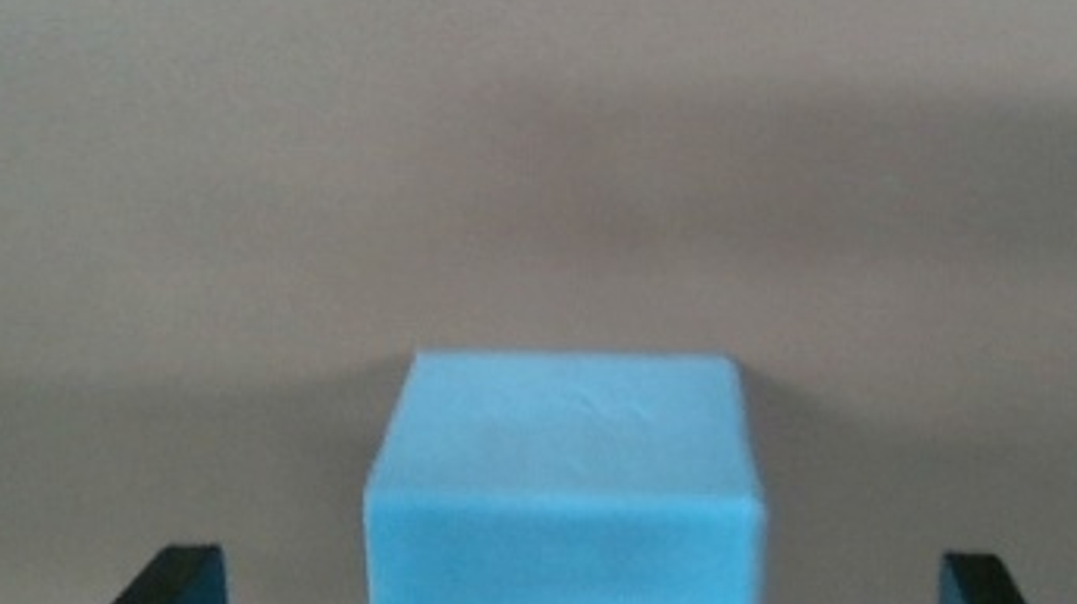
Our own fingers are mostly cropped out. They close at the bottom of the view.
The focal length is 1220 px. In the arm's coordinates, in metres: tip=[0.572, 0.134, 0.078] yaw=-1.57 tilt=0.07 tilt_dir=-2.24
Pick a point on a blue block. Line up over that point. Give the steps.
Blue block: pixel (565, 508)
Where the gripper would land: (594, 510)
Offset right in the image ≈ -0.005 m
Offset up in the image ≈ 0.001 m
Image right, in the arm's axes = (cos(yaw), sin(yaw)) = (cos(-1.57), sin(-1.57)) = (0.001, -1.000)
Image up, in the arm's axes = (-sin(yaw), cos(yaw)) = (1.000, 0.001)
Move = offset right × image right + offset up × image up = -0.005 × (0.001, -1.000) + 0.001 × (1.000, 0.001) = (0.001, 0.005) m
New position = tip + move = (0.572, 0.134) + (0.001, 0.005) = (0.573, 0.139) m
Length of the move = √(0.001² + 0.005²) = 0.005 m
Lined up before the move (within 0.02 m)? 0.005 < 0.02, so yes
